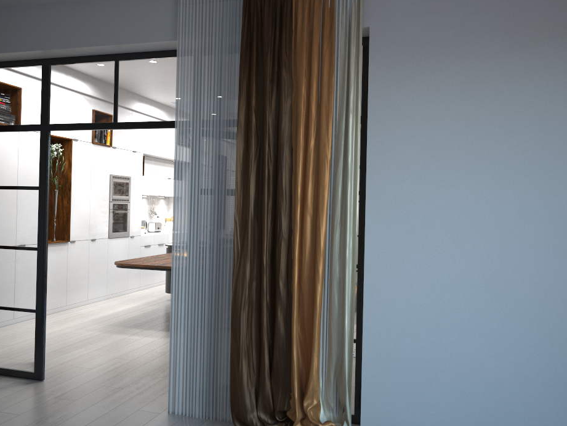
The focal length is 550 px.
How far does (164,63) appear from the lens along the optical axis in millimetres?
4248

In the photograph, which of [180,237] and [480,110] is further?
[180,237]

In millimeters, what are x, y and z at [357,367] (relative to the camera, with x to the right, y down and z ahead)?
(519, 1076, 3830)

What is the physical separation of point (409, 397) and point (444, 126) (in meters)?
1.74

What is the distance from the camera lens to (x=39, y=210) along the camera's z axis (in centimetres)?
455

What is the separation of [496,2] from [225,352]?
9.45 ft

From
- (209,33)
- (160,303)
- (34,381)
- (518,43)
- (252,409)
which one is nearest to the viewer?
(518,43)

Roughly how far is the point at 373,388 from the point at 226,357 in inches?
40.1

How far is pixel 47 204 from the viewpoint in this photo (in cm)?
453

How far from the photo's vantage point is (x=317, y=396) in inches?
139

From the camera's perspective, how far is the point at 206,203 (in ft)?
12.7

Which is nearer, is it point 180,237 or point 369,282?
point 369,282

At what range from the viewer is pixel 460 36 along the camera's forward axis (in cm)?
344

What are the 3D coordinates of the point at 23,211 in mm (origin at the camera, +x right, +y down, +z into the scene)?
(-2214, -11, 4609)

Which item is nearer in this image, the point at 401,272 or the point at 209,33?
the point at 401,272

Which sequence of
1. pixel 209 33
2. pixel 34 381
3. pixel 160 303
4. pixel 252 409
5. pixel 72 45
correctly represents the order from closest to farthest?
pixel 252 409 → pixel 209 33 → pixel 72 45 → pixel 34 381 → pixel 160 303

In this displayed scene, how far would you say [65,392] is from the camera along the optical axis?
14.1 feet

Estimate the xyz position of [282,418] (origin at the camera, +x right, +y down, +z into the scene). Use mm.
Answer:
(-5, 1351, 3617)

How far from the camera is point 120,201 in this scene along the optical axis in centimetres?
881

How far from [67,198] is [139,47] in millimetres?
4034

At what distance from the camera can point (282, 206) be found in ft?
11.9

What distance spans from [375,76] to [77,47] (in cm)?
232

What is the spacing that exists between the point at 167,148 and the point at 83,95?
590cm
